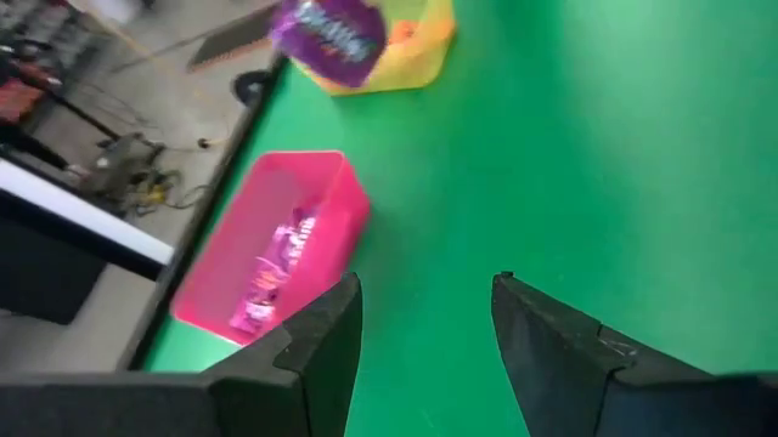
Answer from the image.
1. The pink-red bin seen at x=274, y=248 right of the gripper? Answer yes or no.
No.
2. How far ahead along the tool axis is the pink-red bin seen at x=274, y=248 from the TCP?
0.288 metres.
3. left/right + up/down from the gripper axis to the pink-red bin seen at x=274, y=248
0.137 metres to the left and 0.113 metres down.
